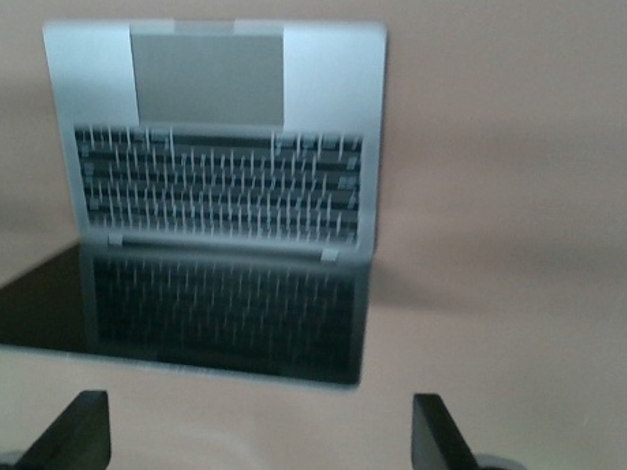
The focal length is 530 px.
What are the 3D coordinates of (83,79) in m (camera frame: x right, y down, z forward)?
(-0.210, -0.142, 0.469)

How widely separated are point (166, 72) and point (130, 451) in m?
0.479

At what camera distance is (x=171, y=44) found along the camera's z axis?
445 mm

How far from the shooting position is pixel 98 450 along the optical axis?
0.144 meters

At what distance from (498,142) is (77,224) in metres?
0.417

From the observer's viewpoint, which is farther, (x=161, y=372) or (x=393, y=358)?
(x=161, y=372)

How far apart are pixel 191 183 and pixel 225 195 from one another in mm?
35

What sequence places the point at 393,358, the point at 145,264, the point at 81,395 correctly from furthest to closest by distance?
the point at 393,358
the point at 145,264
the point at 81,395

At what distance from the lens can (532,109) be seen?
0.435m

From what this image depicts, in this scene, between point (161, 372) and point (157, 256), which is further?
point (161, 372)

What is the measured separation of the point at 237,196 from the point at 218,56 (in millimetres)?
128

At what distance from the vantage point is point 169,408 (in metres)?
0.627

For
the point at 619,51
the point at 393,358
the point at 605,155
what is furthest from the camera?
the point at 393,358

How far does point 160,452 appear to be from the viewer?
0.661m

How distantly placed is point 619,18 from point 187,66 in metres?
0.348

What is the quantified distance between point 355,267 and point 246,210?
11.6 cm

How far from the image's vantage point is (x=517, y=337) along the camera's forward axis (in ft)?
1.720

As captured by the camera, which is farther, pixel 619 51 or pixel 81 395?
pixel 619 51

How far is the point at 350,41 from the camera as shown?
42.5cm

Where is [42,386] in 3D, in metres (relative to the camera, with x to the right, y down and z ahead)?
(-0.335, 0.187, 0.647)

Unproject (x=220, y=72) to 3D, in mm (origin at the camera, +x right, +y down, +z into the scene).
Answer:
(-81, -140, 449)

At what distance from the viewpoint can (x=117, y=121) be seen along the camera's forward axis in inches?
18.95

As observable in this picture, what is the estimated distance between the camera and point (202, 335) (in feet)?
1.243
